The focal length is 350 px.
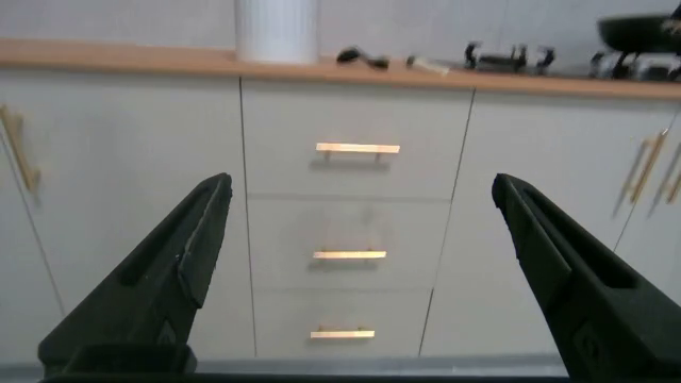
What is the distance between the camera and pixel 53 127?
553mm

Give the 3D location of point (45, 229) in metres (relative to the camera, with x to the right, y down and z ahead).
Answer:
(-0.531, 0.070, 0.629)

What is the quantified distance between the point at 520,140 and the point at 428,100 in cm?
19.6

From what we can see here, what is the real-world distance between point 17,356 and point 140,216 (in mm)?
461

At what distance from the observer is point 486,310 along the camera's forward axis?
79.4cm

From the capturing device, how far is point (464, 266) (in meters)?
0.734

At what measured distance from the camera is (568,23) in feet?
3.556

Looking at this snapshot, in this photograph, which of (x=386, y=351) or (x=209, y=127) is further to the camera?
(x=386, y=351)

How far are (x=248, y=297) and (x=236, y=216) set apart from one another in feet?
0.620

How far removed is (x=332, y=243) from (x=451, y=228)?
0.780 ft

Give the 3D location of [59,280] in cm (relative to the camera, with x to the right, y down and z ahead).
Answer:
(-54.3, 17.5, 67.6)

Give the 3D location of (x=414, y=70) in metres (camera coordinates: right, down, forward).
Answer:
(0.126, -0.199, 0.579)

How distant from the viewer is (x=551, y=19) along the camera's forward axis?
3.520 ft

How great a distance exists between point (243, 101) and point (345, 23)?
601 millimetres

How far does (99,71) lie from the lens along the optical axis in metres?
0.519

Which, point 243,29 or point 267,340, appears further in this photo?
point 267,340

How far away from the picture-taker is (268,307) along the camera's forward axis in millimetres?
738

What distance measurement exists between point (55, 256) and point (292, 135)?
508 mm

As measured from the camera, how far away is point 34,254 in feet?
2.126

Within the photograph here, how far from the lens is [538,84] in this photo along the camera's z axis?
22.50 inches
